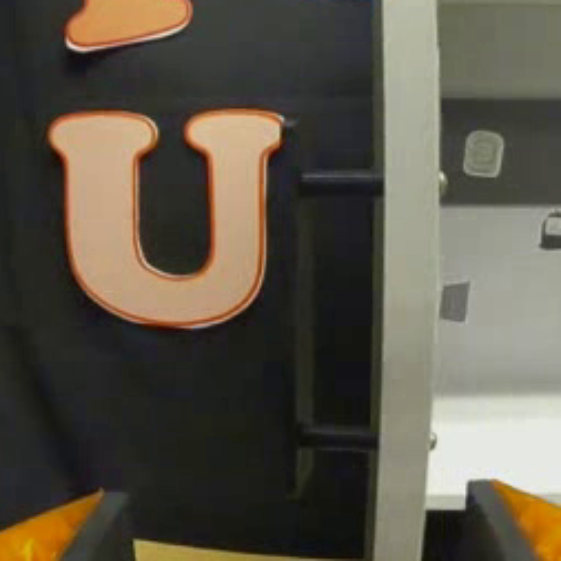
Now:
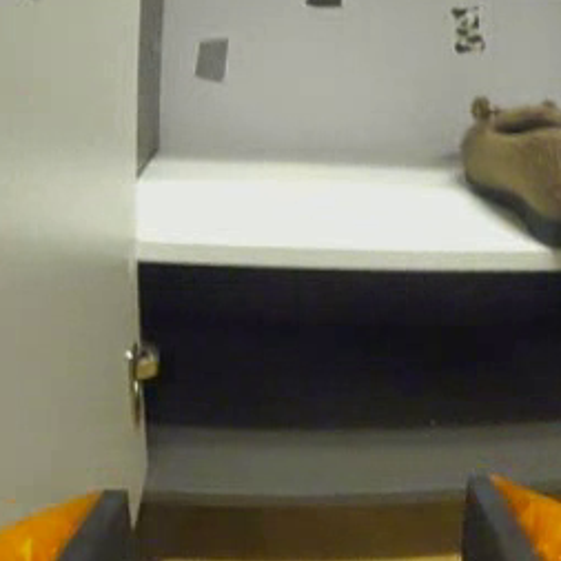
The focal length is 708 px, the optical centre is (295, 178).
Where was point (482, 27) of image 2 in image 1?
out of view
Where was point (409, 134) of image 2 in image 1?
out of view
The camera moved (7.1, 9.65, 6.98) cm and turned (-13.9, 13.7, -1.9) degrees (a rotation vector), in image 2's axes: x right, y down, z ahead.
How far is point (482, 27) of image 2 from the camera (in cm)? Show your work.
Match in image 1: out of view, so can't triangulate
Estimated depth ≈ 67.0 cm
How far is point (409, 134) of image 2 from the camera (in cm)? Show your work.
Match in image 1: out of view, so can't triangulate
Estimated depth ≈ 69.7 cm
